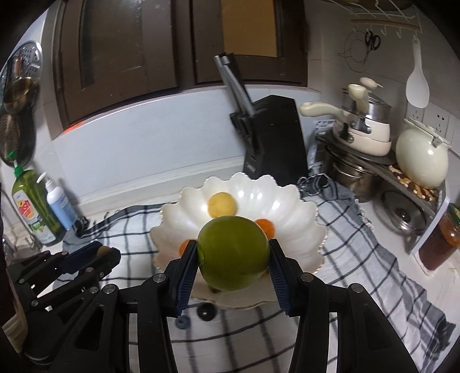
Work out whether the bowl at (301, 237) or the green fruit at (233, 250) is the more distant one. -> Depth comparison of the bowl at (301, 237) and the green fruit at (233, 250): the farther is the bowl.
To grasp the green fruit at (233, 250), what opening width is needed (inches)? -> For the green fruit at (233, 250), the width is 1.6 inches.
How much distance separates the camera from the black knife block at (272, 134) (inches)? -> Measured from the camera, the black knife block at (272, 134) is 13.1 inches away.
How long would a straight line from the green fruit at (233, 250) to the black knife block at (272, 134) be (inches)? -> Going straight from the green fruit at (233, 250) to the black knife block at (272, 134) covers 11.8 inches.
